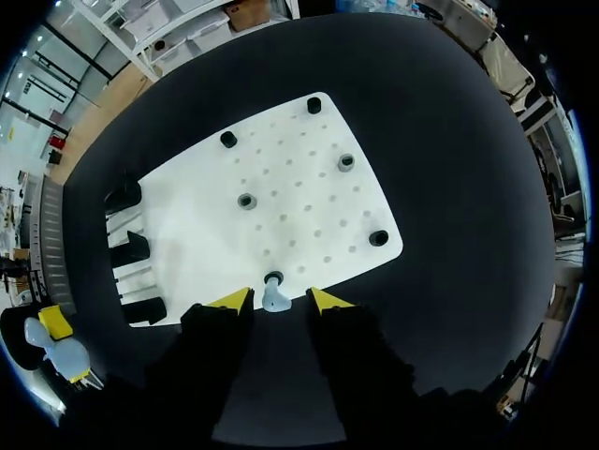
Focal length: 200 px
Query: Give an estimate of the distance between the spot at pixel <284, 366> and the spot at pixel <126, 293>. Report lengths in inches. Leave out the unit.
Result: 7.4
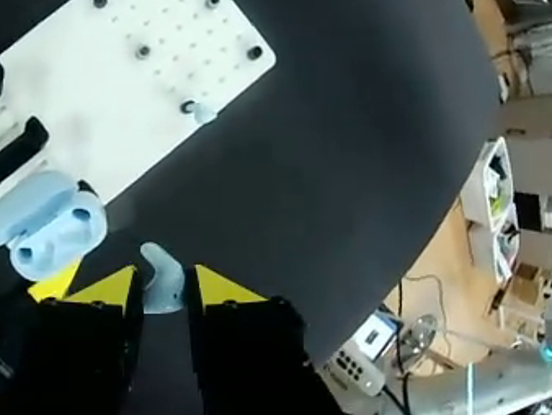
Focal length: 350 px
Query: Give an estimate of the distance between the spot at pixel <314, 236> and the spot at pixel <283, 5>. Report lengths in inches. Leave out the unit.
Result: 9.3
